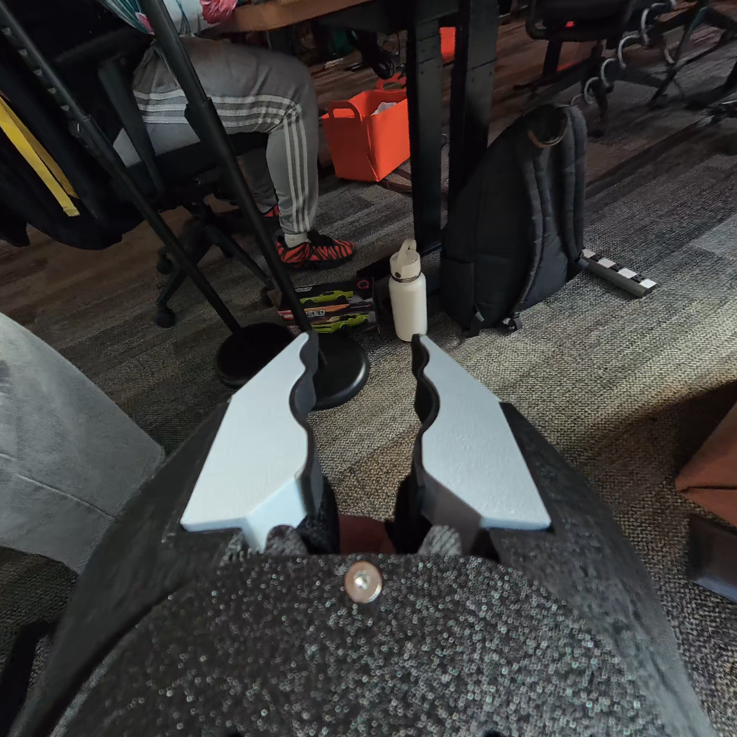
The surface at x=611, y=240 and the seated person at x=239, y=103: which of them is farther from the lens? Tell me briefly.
The surface at x=611, y=240 is more distant.
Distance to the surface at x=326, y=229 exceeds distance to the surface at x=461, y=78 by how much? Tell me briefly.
Approximately 73.6 centimetres.
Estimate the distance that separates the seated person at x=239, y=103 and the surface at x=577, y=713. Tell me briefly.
roughly 104.2 centimetres
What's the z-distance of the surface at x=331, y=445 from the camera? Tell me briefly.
Its depth is about 73.2 centimetres.
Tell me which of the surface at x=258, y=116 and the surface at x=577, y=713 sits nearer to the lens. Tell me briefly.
It looks like the surface at x=577, y=713 is nearer.
